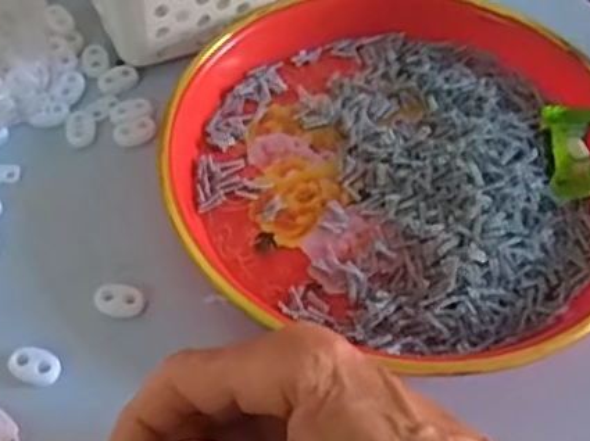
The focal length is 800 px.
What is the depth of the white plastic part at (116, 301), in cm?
35.1
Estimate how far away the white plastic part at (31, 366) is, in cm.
33.5
